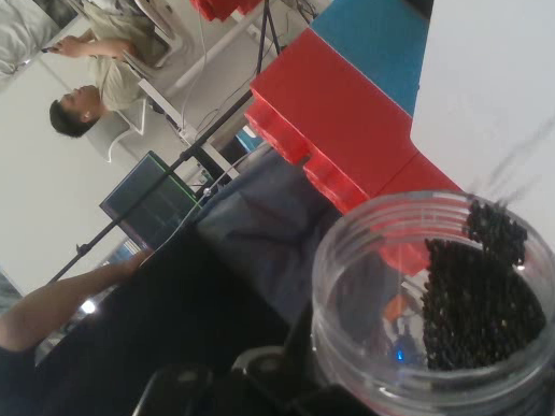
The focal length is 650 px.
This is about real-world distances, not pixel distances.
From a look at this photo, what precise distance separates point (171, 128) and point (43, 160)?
61.4 centimetres

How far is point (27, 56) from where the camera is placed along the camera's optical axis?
3510 mm

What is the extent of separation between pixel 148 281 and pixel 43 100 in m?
2.293

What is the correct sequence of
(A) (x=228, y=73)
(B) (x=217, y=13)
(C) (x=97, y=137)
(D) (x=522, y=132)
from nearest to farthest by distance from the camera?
(D) (x=522, y=132) → (B) (x=217, y=13) → (A) (x=228, y=73) → (C) (x=97, y=137)

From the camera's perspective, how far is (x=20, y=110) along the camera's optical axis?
3148 mm

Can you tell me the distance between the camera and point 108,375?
1.032 metres

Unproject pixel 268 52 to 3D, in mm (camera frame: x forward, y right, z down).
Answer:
(2622, -36, -628)

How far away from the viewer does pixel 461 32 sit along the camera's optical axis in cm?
47.6

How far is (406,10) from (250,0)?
4.947 feet

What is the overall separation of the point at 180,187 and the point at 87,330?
61.86 inches

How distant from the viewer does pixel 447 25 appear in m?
0.486

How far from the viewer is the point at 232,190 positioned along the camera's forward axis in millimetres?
1239

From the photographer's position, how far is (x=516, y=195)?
25.45 inches

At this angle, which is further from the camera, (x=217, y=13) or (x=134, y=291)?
(x=217, y=13)

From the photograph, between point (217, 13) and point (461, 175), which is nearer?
point (461, 175)

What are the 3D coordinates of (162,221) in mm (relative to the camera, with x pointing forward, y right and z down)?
(2617, -456, 56)

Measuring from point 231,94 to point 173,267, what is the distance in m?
1.770

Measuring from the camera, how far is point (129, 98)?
2.894 metres

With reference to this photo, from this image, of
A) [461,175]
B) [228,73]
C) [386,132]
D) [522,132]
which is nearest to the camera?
[522,132]

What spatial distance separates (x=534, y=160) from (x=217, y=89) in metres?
2.374

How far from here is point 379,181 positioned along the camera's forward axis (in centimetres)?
103.9

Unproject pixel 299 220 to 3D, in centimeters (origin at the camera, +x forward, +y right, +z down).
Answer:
(120.3, 4.1, 2.4)

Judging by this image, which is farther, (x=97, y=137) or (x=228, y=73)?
(x=97, y=137)
